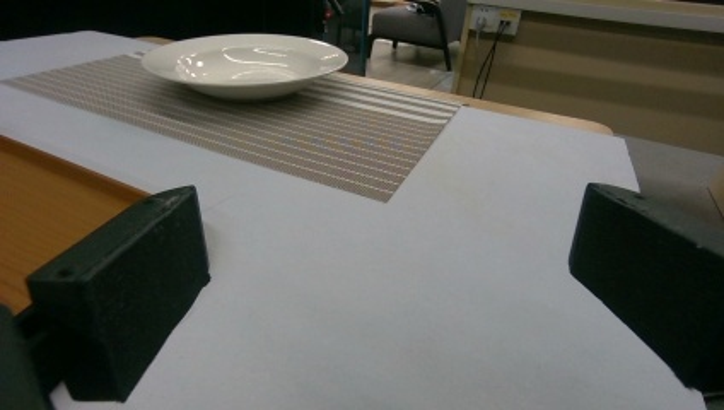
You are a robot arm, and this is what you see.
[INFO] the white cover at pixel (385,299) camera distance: 7 inches
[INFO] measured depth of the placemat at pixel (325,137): 13 inches
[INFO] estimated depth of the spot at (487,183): 11 inches
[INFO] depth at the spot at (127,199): 9 inches
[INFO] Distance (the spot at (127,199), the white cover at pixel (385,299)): 7 inches
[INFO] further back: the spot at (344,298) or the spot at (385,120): the spot at (385,120)
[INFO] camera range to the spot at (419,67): 124 inches
